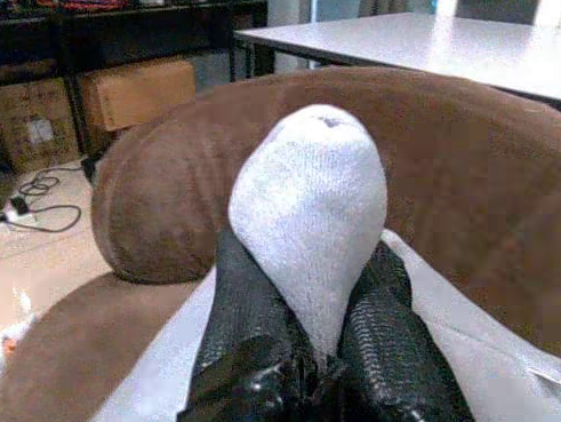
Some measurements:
What's the distance from my viewpoint to point (338, 372), in cm? -> about 6.1 cm
Point (505, 174) and point (338, 372): distance, in cm? -> about 53.5 cm
Depth reading at point (505, 174), in cm? -> about 53.2 cm
depth of point (450, 4)
I need it in cm. -> about 132.8 cm
Estimate the camera's range to point (407, 212). I need it in cm. -> about 61.3 cm
the depth at point (409, 70), in cm? -> about 72.6 cm
I want to know how far point (111, 209) is from the camera. I need it in cm. -> about 75.0 cm
